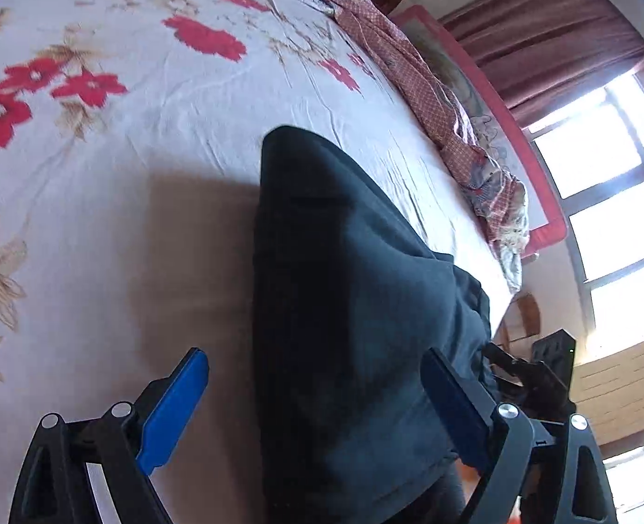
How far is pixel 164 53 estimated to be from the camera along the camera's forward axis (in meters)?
0.17

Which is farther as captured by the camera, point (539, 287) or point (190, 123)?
point (539, 287)

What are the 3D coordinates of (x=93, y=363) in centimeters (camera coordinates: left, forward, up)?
(10.0, 8.9, -4.3)

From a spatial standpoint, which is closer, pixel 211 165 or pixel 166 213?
pixel 166 213

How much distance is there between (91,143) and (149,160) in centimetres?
4.1

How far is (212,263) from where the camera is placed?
153 mm

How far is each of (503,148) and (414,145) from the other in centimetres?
102.0

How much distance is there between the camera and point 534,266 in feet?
5.59

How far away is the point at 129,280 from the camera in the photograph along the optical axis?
0.378 feet

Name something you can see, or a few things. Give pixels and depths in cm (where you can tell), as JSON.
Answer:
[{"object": "window", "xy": [615, 195]}, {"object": "bed", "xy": [126, 148], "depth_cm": 13.1}, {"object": "pants", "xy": [350, 344]}, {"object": "patterned quilt", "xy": [430, 93], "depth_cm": 74.1}]

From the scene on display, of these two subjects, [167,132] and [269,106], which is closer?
[167,132]

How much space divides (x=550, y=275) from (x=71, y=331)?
2374mm

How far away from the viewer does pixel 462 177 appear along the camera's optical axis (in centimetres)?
76.2

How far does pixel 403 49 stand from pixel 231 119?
92.3cm

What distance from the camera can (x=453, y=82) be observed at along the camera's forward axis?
1.31 metres

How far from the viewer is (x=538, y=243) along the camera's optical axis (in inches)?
44.12

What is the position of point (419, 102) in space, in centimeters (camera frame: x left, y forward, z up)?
(-29.7, 73.8, 48.4)

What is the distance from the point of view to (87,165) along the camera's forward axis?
4.36 inches
